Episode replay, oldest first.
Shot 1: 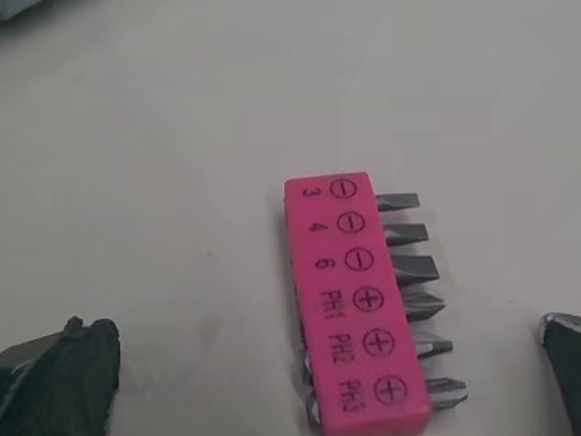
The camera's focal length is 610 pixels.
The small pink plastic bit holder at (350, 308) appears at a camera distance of 9.3 cm.
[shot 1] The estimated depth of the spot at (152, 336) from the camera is 10.2 cm.
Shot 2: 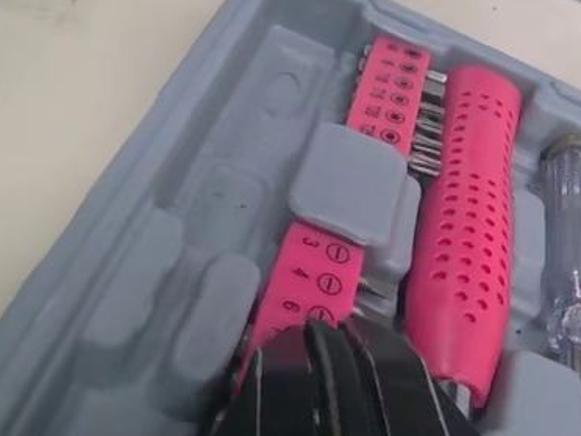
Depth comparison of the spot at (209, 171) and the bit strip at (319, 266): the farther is the spot at (209, 171).
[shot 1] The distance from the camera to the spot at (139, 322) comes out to 10.4 cm.
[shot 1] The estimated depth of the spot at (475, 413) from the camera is 9.3 cm.
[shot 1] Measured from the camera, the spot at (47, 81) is 14.5 cm away.
